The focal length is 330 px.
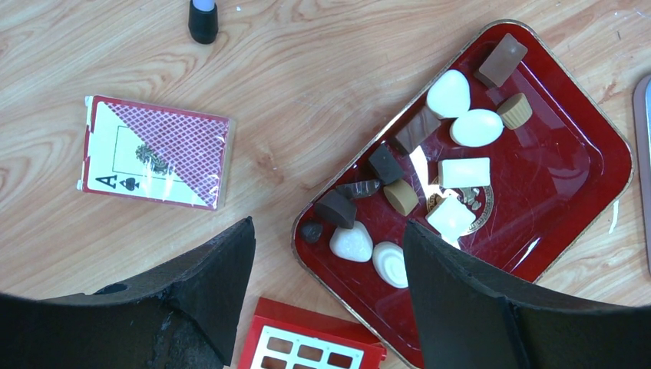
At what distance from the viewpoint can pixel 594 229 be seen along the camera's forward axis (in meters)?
0.276

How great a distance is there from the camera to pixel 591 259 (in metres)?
0.278

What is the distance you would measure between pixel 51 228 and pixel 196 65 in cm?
16.0

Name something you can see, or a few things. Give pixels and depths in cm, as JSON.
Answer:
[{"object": "tray", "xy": [568, 169], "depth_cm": 26.8}]

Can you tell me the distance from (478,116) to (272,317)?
20.5 cm

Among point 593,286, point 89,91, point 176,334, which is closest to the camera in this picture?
point 176,334

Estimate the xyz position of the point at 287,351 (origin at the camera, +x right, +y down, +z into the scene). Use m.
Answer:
(-0.030, 0.113, 0.227)

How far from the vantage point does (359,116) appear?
25.3 cm

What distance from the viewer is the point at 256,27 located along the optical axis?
24.3 centimetres

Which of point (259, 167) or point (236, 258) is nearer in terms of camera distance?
point (236, 258)

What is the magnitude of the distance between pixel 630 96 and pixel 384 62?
209 millimetres

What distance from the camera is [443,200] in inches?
9.76

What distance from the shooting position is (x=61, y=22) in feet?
0.757

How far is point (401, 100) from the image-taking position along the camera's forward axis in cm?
25.5

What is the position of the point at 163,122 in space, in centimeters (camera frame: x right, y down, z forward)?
(-11.3, -4.3, 22.2)

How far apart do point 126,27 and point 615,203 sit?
409 mm

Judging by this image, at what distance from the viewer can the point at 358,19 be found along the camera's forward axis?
0.249 meters

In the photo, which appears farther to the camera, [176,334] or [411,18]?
[411,18]
